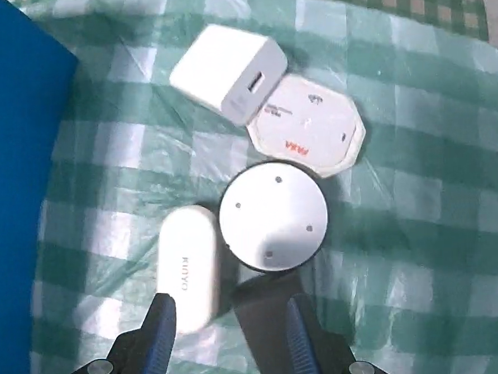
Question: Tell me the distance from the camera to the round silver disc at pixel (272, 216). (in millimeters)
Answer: 181 mm

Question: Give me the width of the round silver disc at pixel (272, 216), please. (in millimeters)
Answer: 58 mm

